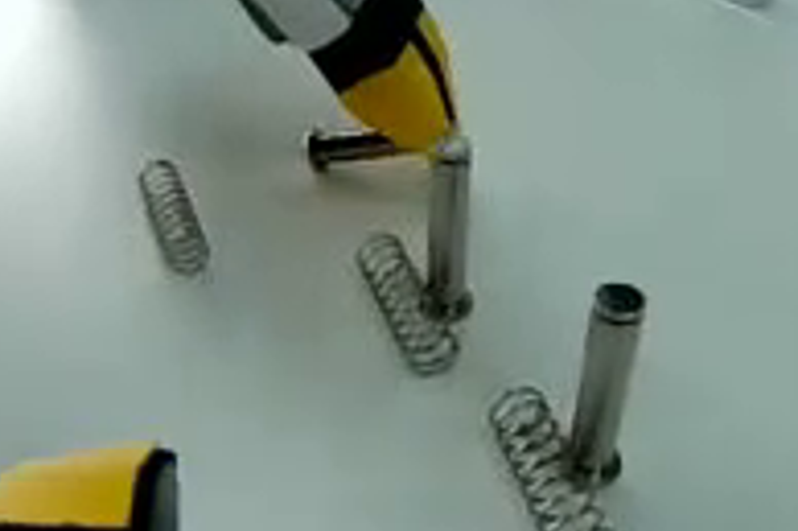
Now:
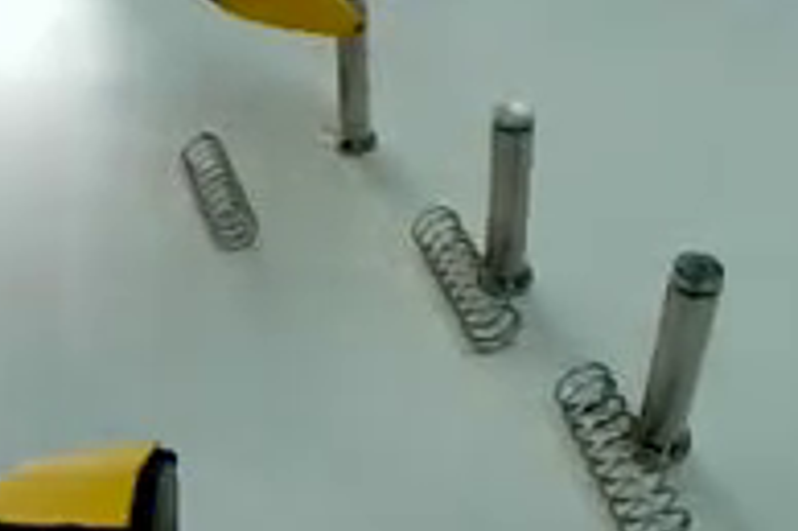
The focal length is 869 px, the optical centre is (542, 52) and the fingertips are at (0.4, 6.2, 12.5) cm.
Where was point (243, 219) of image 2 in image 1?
[195, 244]
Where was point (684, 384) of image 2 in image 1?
[612, 408]
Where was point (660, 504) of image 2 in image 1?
[587, 523]
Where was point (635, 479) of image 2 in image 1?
[564, 498]
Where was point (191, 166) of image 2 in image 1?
[147, 191]
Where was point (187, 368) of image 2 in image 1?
[149, 387]
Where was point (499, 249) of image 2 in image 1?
[440, 275]
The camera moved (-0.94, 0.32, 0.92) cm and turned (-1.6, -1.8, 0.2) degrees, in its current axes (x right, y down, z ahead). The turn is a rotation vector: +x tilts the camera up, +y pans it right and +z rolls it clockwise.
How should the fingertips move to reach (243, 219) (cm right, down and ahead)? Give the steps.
In image 1: (195, 244)
Lens distortion: too large to triangulate
Depth ≈ 25.8 cm
Right of the camera ≈ -9.4 cm
Down from the camera ≈ 5.2 cm
From the fingertips = (right, down, depth) − fingertips = (-9.4, 5.2, 25.8) − (0.4, 6.2, 12.5) = (-9.8, -1.0, 13.3) cm
Would the fingertips close on that exact spot? no
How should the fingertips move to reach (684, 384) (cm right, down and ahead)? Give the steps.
In image 1: (612, 408)
Lens distortion: too large to triangulate
Depth ≈ 18.4 cm
Right of the camera ≈ 3.2 cm
Down from the camera ≈ 7.5 cm
From the fingertips = (right, down, depth) − fingertips = (3.2, 7.5, 18.4) − (0.4, 6.2, 12.5) = (2.8, 1.3, 5.9) cm
Would the fingertips close on that exact spot? no
